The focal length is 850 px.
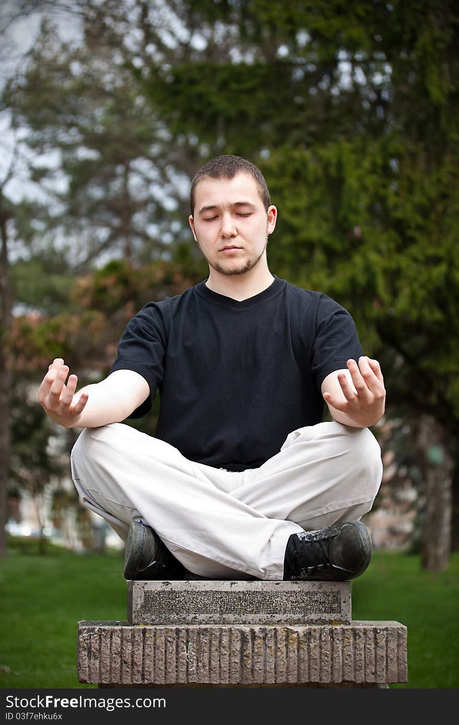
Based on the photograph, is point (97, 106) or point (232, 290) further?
point (97, 106)

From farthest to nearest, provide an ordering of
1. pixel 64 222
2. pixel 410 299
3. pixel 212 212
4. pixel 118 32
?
pixel 64 222
pixel 118 32
pixel 410 299
pixel 212 212

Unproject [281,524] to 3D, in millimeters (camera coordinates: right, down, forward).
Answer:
(166, 520, 2734)

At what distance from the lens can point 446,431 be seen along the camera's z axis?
42.6 ft

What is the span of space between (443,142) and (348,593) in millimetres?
7573

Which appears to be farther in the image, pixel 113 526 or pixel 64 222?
pixel 64 222

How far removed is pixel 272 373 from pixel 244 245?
47 cm

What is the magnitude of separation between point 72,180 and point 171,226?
2.34 m

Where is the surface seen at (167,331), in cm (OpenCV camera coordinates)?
(-23, -12, 318)

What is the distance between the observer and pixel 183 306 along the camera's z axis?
10.7 feet

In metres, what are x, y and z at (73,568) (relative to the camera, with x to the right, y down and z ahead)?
(-2.55, 3.36, 13.97)

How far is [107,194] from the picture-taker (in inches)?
759

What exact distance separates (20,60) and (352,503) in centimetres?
1207

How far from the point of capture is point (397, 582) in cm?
1164

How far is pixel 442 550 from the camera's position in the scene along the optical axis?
47.7ft

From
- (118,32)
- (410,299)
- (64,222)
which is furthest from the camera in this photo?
(64,222)

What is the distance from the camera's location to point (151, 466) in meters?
2.72

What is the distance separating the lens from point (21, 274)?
1880 cm

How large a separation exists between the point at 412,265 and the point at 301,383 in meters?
5.92

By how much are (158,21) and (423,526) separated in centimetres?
968

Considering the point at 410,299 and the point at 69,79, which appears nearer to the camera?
the point at 410,299

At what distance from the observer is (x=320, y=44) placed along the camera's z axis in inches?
354

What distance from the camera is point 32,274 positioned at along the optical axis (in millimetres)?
18891
